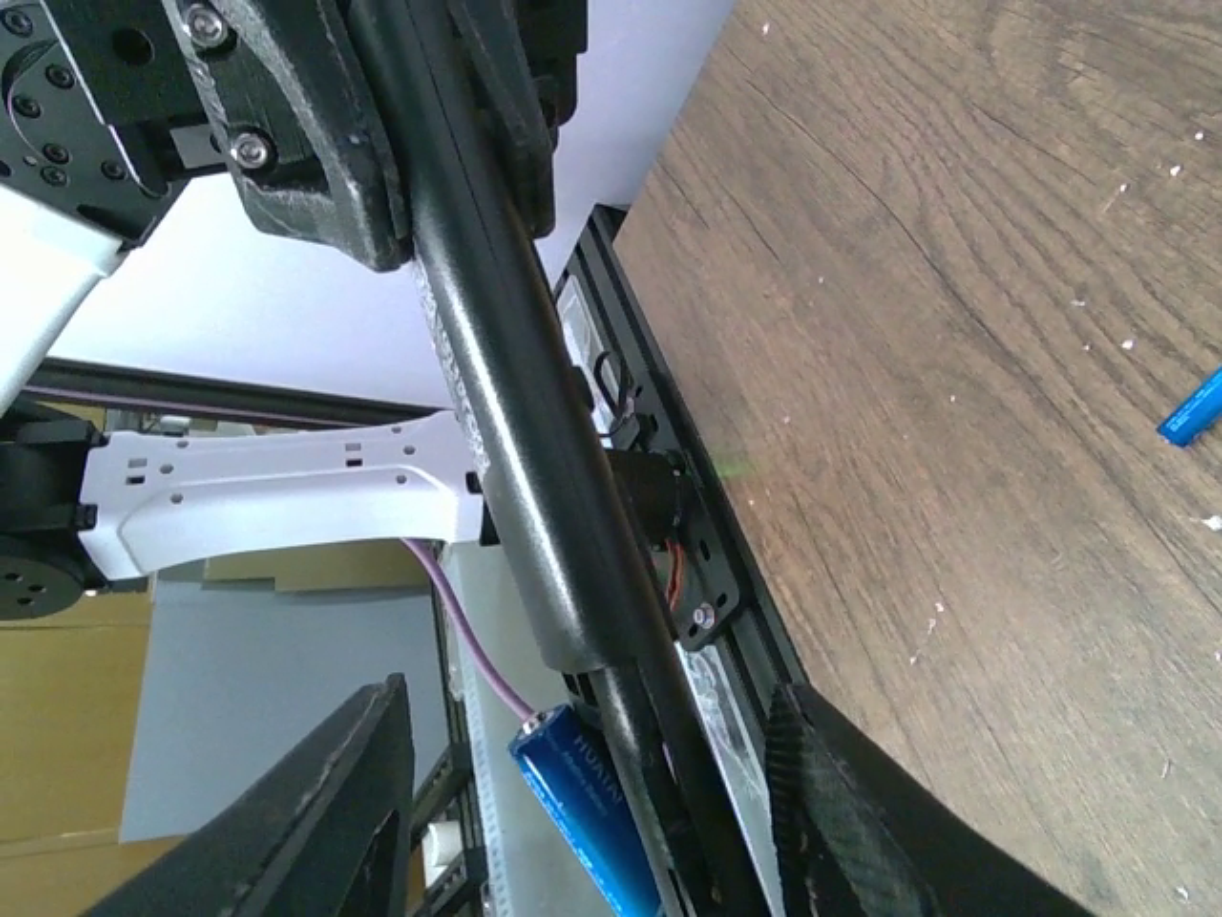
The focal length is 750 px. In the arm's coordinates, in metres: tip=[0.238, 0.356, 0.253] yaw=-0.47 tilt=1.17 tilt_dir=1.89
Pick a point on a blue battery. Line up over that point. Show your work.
Blue battery: at (562, 755)
Going straight down, the gripper lands at: (619, 727)
Gap right in the picture: about -0.001 m
Gap up in the picture: about -0.003 m
Picture right, in the arm's axes = (cos(yaw), sin(yaw)) = (cos(-0.47), sin(-0.47)) = (0.892, -0.453)
Picture up, in the arm's axes = (-sin(yaw), cos(yaw)) = (0.453, 0.892)
Move = gap right * picture right + gap up * picture up = -0.001 * (0.892, -0.453) + (-0.003) * (0.453, 0.892) = (-0.002, -0.002) m
Goal = tip + move = (0.238, 0.356) + (-0.002, -0.002) = (0.236, 0.354) m
Length of the move = sqrt((-0.002)^2 + (-0.002)^2) = 0.003 m
Lined up before moving (within 0.02 m)? 0.003 < 0.02, so yes
